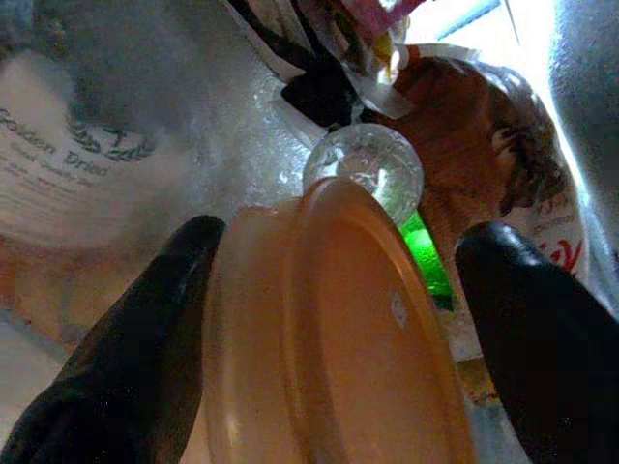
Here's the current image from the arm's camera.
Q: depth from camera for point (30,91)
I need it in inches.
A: 4.7 inches
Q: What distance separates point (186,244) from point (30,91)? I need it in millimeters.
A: 85 millimeters
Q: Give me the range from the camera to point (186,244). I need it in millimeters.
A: 81 millimeters
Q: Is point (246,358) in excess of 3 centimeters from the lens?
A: yes
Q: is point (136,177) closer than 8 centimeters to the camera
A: no
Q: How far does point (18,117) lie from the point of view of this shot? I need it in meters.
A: 0.117 meters
